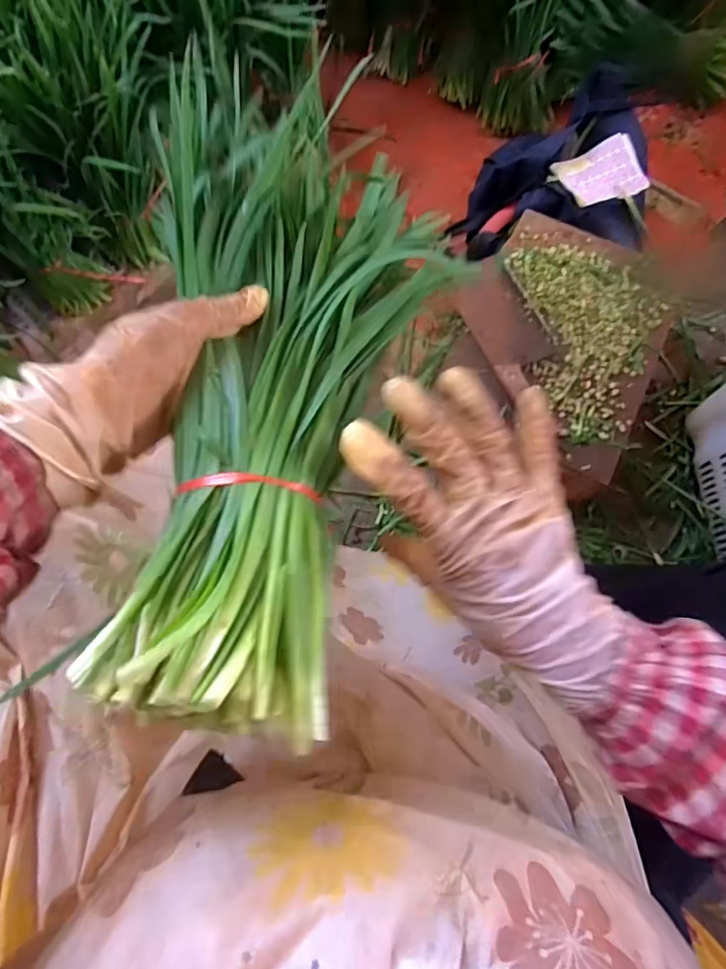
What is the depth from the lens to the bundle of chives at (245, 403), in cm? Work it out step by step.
Edge pixels: (310, 81), (175, 720)
Actual size parallel to the image plane ≈ 35.9 cm
Apparent size = √((310 − 175)² + (720 − 81)²) = 653 px
Focal length ≈ 520 px
Depth = focal length × actual size ÷ apparent size = 520 × 35.9 ÷ 653 = 28.6 cm
